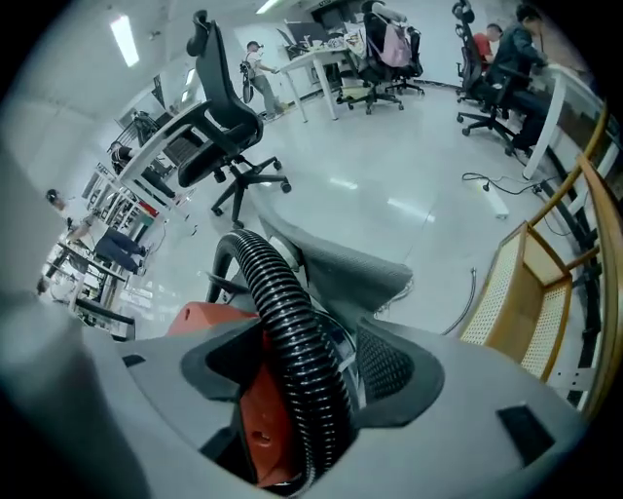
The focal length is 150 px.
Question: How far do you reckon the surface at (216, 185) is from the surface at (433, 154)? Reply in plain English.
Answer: Somewhere around 204.2 centimeters.

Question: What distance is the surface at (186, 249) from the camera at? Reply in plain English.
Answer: The camera is 107.6 centimeters from the surface at (186, 249).

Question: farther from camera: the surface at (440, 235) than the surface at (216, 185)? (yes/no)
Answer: no

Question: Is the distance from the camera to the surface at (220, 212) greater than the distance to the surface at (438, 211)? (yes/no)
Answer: yes

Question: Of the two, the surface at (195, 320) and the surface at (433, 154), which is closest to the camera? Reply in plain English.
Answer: The nearer one is the surface at (195, 320).

